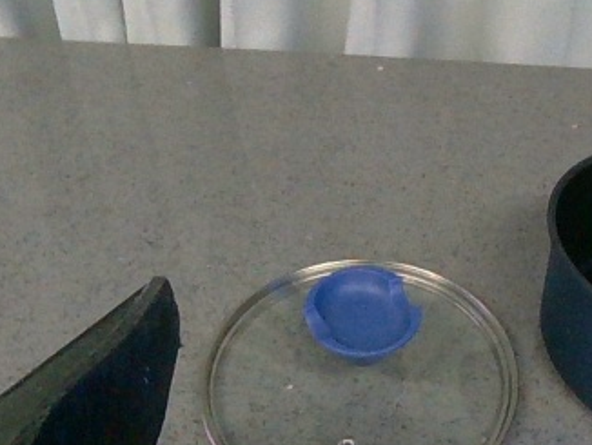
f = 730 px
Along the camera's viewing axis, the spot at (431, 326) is 17in out.
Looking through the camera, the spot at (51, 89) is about 28in away.
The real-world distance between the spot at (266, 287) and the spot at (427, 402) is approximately 5in.
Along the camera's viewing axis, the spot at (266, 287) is 18in out.
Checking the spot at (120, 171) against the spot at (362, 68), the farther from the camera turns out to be the spot at (362, 68).
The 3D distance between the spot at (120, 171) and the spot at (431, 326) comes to 11in.
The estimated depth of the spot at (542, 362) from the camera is 16in.
